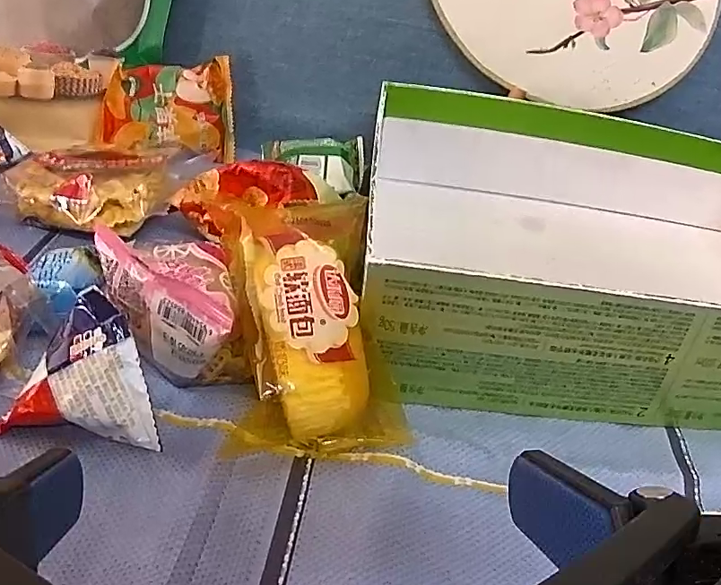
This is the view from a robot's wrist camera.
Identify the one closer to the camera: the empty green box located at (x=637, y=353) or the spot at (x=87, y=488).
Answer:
Comparing how far the empty green box located at (x=637, y=353) and the spot at (x=87, y=488) are from the camera, the nearer is the spot at (x=87, y=488).
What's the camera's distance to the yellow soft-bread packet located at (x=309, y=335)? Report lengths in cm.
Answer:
The yellow soft-bread packet located at (x=309, y=335) has a depth from the camera of 23.6 centimetres.
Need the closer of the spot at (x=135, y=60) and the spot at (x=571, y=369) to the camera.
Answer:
Between the spot at (x=135, y=60) and the spot at (x=571, y=369), the one that comes first in depth is the spot at (x=571, y=369).
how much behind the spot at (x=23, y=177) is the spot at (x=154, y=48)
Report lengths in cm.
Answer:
The spot at (x=154, y=48) sits deeper in the scene than the spot at (x=23, y=177), by 7.7 centimetres.
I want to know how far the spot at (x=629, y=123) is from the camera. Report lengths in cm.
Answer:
The estimated depth of the spot at (x=629, y=123) from the camera is 41.1 centimetres.
